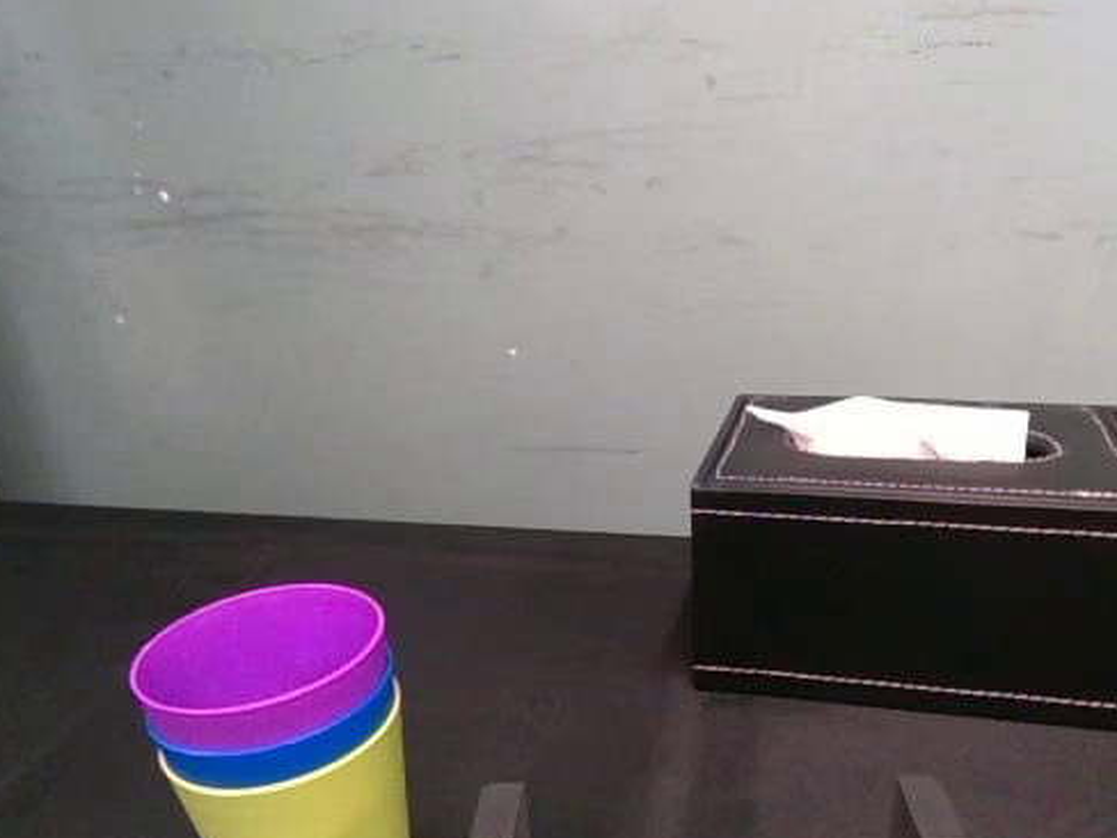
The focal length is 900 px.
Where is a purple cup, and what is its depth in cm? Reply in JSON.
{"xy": [259, 667], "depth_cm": 26.4}
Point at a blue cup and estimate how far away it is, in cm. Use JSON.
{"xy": [280, 763], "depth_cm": 21.9}
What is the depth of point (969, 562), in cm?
33.7
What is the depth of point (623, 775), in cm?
34.4
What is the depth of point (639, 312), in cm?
74.6
